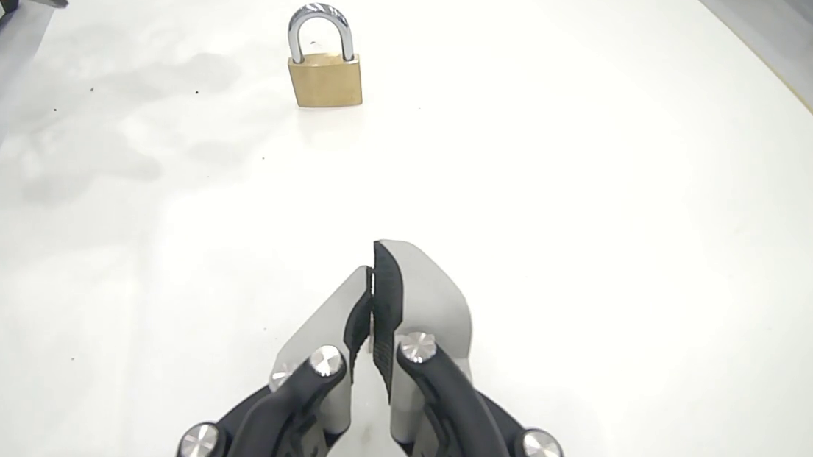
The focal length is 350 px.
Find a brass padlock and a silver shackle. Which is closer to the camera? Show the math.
Brass padlock: at (322, 78), depth ≈ 22.4 cm
Silver shackle: at (312, 10), depth ≈ 18.9 cm
Depths: 18.9 < 22.4
Closer to the camera: silver shackle
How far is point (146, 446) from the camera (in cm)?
15.1
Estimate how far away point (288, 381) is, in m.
0.083
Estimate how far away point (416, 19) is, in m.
0.282
